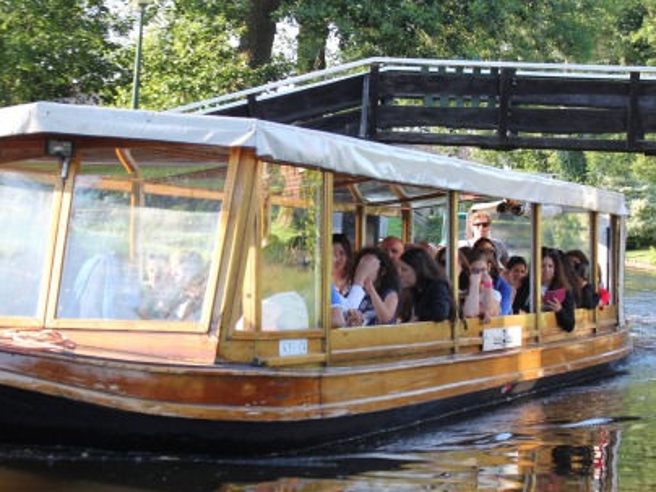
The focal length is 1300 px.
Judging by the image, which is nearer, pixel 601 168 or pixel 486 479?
pixel 486 479

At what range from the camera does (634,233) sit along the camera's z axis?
47.4 metres

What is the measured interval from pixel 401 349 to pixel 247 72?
15.2 meters

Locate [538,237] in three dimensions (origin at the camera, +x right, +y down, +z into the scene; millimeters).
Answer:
(2116, -83, 13221)

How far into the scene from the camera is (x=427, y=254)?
446 inches

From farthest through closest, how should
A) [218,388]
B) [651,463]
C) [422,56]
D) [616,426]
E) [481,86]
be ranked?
[422,56] > [481,86] > [616,426] > [651,463] > [218,388]

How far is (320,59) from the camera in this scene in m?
27.1

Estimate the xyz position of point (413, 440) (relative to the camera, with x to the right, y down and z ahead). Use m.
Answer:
(0.68, 1.56, 10.47)

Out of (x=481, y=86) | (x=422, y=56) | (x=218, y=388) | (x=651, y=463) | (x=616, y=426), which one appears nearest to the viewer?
(x=218, y=388)

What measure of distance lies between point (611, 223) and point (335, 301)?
7.49 meters

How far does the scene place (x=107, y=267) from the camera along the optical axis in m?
8.69

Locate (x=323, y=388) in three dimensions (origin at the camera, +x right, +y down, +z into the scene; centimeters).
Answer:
(-3, 101, 922)

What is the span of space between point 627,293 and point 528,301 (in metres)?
16.1

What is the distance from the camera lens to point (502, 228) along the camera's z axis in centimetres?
1526

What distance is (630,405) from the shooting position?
1341 centimetres

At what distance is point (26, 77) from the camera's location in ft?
80.2

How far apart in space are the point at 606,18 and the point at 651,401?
27.7 metres

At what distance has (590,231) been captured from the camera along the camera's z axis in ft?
52.3

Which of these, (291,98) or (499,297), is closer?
(499,297)

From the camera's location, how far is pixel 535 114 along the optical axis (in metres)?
20.5

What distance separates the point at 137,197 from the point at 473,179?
3.75 m

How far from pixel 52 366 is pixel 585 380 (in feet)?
28.1

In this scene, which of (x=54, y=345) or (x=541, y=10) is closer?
(x=54, y=345)
